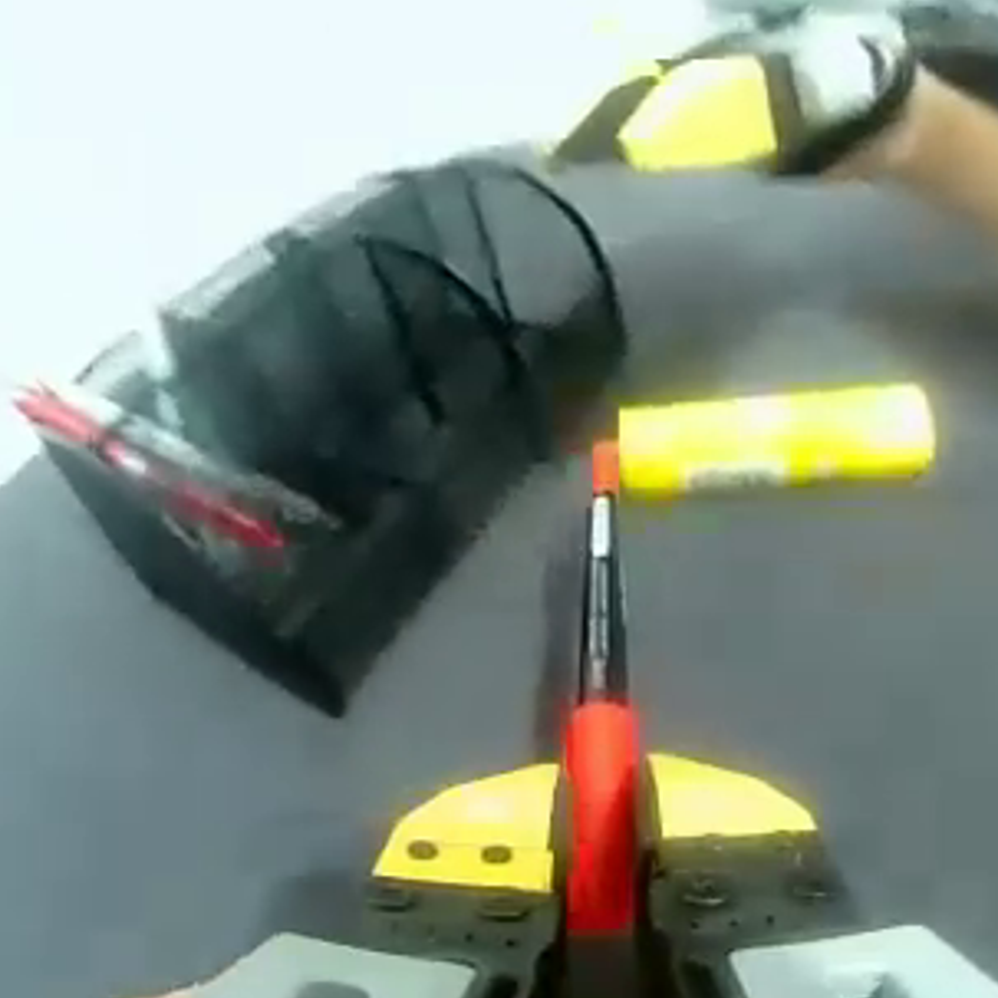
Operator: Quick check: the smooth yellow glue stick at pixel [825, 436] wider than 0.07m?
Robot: no
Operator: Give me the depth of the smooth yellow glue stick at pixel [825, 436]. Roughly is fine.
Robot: roughly 9in
